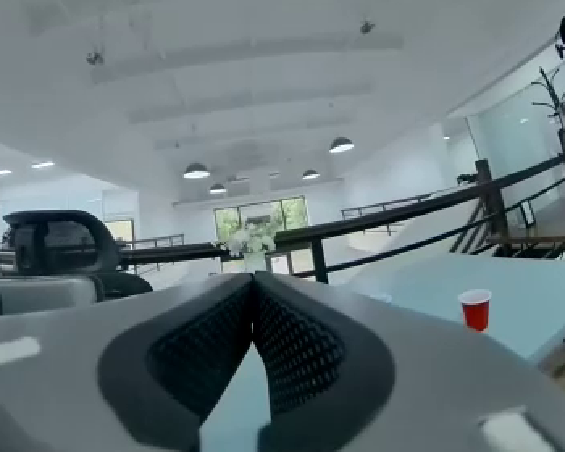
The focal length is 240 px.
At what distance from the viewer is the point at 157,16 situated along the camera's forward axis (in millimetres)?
2018

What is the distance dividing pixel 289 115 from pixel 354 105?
5.247ft

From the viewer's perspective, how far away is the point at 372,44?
10.844ft

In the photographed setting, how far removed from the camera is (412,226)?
3.003m

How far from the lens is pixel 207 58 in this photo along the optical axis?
297.9 cm

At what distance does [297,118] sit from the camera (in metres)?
5.569

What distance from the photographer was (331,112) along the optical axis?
17.895 ft

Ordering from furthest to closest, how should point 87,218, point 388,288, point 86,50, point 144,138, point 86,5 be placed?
point 144,138, point 86,50, point 86,5, point 388,288, point 87,218

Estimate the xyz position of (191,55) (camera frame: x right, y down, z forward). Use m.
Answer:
(-1.369, -2.502, 2.909)

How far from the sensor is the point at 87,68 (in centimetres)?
248.7

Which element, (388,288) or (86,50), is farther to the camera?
(86,50)

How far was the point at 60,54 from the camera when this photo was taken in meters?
1.985

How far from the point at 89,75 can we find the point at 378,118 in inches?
233.01

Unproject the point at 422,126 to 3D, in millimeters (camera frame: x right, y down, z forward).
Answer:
(2643, -1695, 4004)

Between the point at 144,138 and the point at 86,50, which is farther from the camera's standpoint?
the point at 144,138

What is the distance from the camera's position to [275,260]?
861.9cm

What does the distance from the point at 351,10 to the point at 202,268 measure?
771.7 centimetres

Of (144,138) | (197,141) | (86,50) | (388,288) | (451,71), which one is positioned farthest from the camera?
(197,141)

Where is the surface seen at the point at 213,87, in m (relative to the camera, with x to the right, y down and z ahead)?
(-1.247, -2.474, 3.848)

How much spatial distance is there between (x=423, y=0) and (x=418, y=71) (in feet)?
4.271

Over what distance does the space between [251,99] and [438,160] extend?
3.836 m

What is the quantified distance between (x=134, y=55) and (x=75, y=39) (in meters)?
0.890

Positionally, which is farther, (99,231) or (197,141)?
(197,141)
